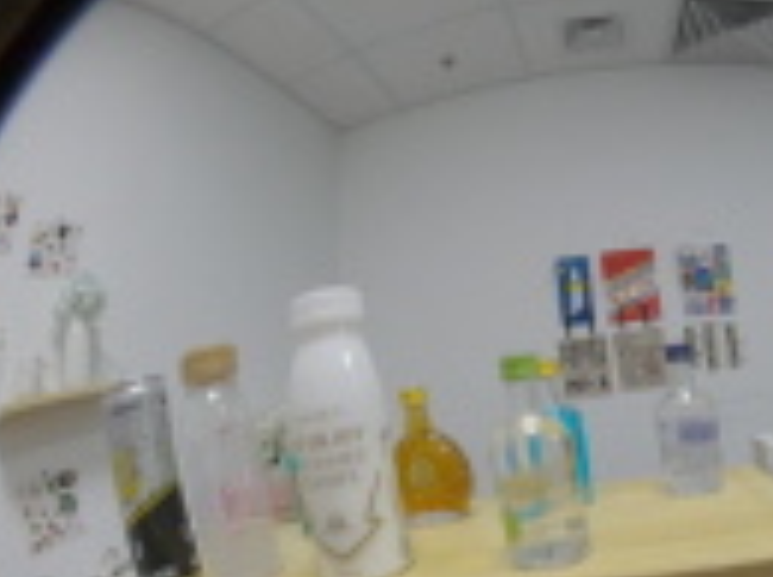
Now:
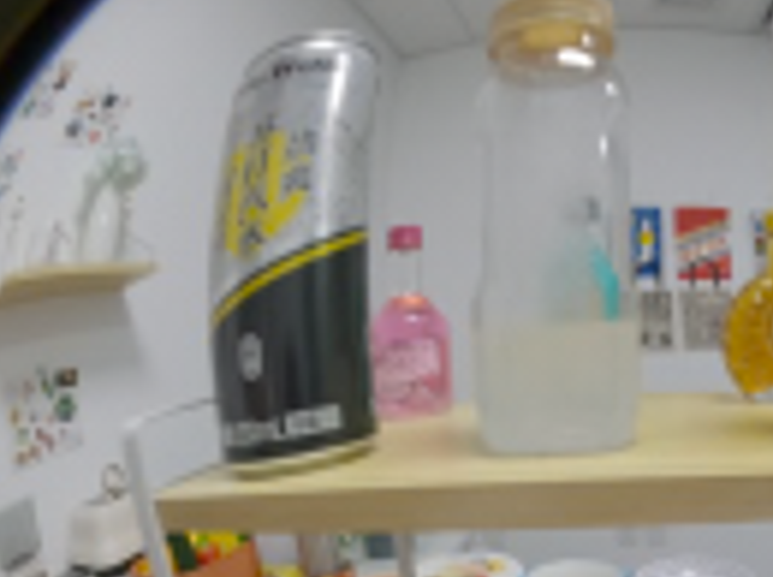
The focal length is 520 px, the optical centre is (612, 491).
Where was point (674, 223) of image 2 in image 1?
[602, 268]
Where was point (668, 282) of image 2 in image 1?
[601, 328]
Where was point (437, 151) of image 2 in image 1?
[378, 223]
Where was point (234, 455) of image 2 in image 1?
out of view
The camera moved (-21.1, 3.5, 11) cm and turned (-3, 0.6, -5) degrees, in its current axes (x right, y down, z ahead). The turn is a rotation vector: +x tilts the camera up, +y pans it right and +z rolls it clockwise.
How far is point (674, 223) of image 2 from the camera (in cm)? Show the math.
In image 1: (602, 268)
Lens distortion: too large to triangulate
Depth by eye ~ 174.8 cm
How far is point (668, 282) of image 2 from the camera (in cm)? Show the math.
In image 1: (601, 328)
Lens distortion: too large to triangulate
Depth by eye ~ 181.0 cm
